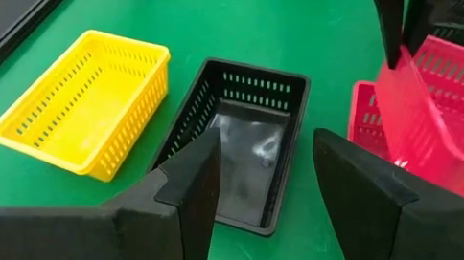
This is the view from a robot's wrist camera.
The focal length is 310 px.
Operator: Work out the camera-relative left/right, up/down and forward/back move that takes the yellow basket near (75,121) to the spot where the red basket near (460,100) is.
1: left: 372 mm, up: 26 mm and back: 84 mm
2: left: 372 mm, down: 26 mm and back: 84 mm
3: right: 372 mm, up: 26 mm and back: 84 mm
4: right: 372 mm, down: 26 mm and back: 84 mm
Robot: 3: right: 372 mm, up: 26 mm and back: 84 mm
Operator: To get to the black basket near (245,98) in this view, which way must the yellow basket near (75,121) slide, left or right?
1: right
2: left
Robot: 1: right
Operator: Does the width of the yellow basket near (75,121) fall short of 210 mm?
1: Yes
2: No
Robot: 1: Yes
